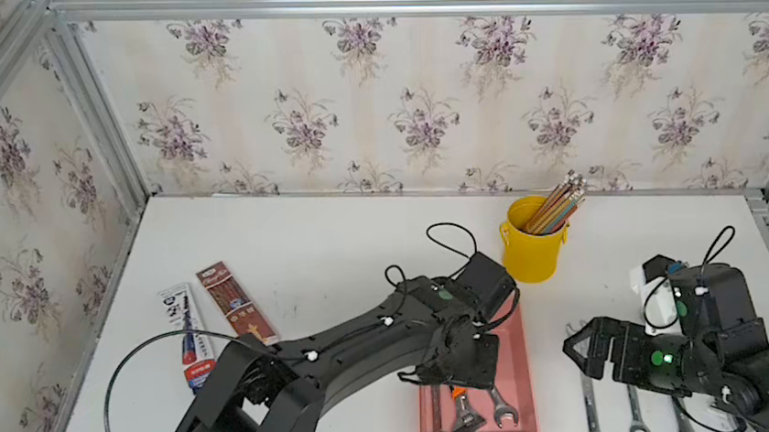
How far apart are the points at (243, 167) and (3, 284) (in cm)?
44.2
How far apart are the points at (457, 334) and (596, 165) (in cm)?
66.4
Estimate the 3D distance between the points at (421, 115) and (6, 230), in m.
0.646
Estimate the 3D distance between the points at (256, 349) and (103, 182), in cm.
79.6
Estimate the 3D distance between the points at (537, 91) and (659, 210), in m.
0.334
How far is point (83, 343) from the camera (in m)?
1.059
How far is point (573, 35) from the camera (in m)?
1.042
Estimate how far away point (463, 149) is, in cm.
120.1
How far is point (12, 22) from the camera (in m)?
0.888
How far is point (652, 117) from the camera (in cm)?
116.3
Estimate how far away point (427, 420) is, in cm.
93.8
